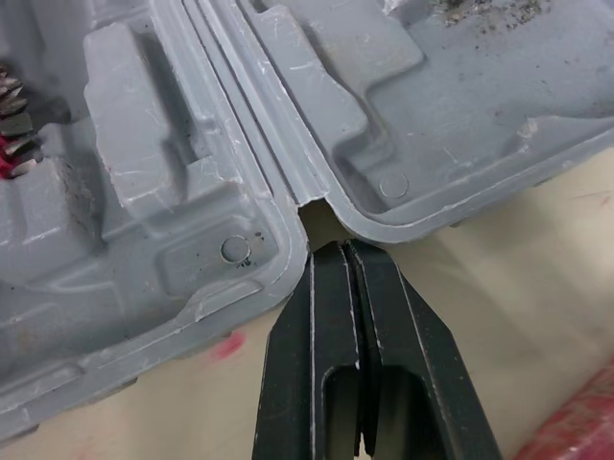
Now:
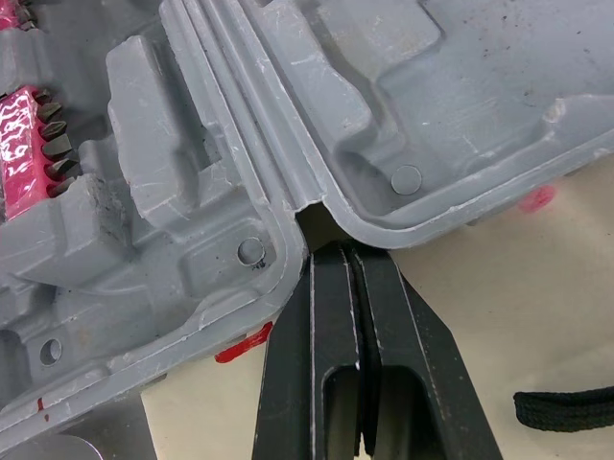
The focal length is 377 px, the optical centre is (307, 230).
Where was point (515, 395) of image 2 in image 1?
out of view
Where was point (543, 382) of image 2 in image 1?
out of view
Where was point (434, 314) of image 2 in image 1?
on the gripper
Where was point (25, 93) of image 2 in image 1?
out of view
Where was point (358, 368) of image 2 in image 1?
on the gripper
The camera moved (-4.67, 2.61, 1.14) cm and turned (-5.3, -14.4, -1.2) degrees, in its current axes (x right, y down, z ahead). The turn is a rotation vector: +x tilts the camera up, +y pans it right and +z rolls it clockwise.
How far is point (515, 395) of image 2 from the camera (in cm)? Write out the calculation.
Same point in image 1: out of view, so can't triangulate
Depth by eye ≈ 9.0 cm
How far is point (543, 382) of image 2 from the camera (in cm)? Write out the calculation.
Same point in image 1: out of view, so can't triangulate
Depth by eye ≈ 9.1 cm
